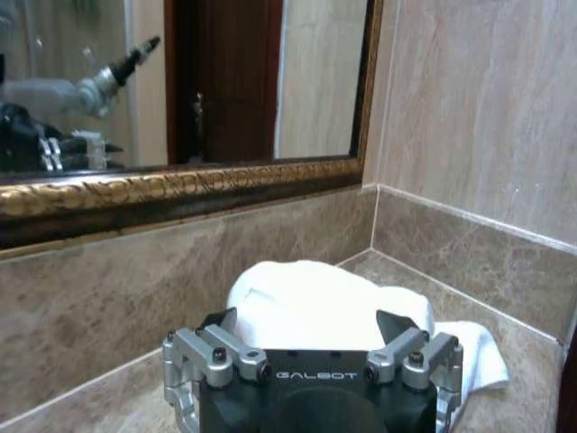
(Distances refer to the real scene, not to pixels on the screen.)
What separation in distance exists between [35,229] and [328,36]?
684 millimetres

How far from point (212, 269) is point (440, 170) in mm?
468

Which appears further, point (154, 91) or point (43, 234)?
point (154, 91)

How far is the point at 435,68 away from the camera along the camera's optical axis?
22.76 inches

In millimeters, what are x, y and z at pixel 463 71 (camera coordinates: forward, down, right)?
(545, -205, 319)

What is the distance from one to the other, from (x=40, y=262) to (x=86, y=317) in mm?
57

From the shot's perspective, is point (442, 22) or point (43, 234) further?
point (442, 22)

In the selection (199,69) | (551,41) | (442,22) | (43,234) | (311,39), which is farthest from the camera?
(199,69)

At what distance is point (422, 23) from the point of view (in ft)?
1.932

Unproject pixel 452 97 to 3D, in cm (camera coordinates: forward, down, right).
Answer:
(56.3, -17.4, 30.6)

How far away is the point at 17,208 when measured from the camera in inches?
8.88

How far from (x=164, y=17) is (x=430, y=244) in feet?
4.239

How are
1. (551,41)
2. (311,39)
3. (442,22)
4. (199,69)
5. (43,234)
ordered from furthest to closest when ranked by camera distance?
(199,69) > (311,39) > (442,22) > (551,41) > (43,234)

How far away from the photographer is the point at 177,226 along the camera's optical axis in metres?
0.328

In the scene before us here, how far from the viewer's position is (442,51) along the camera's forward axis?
56.8cm

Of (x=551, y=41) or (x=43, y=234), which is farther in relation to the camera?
(x=551, y=41)

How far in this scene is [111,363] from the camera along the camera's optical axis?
12.00 inches

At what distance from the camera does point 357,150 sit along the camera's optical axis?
0.573m

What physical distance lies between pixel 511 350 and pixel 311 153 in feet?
1.768

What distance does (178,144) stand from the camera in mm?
1317

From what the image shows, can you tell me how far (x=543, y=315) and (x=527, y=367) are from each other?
0.353 feet

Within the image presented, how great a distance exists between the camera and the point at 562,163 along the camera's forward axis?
1.512 feet

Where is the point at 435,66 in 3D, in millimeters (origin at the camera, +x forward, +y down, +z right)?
(579, -226, 281)
